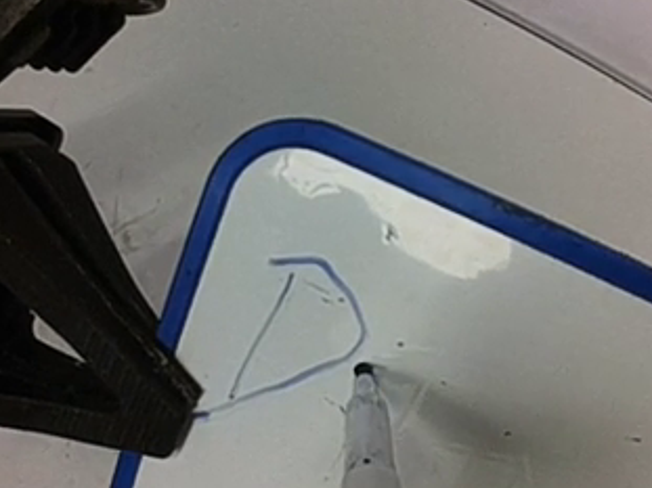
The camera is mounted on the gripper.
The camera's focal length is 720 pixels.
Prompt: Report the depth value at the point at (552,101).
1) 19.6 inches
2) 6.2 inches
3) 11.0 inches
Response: 1) 19.6 inches

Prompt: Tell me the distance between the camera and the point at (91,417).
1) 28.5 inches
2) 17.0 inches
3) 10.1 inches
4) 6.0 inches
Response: 4) 6.0 inches

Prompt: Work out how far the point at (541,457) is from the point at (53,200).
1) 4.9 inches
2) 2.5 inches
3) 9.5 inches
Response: 1) 4.9 inches

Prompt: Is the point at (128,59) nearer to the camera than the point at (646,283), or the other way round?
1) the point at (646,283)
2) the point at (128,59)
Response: 1) the point at (646,283)

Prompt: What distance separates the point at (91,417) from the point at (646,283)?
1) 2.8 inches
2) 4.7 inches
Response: 2) 4.7 inches

